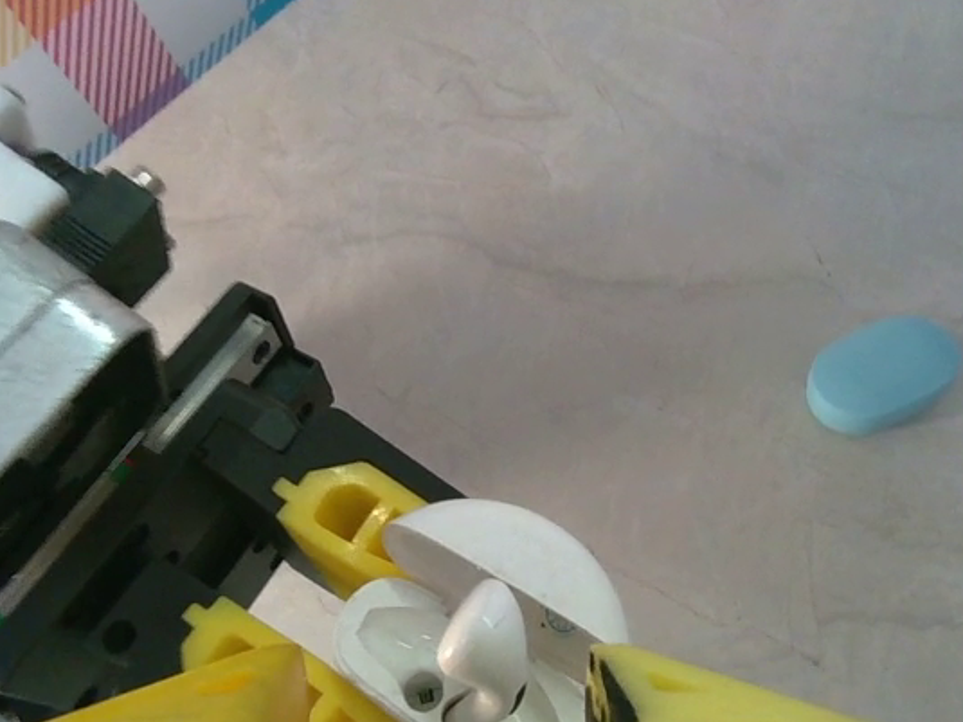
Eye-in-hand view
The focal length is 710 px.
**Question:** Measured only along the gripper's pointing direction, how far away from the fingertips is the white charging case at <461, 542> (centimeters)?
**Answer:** 2.7cm

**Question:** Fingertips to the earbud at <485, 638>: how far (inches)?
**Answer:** 0.7in

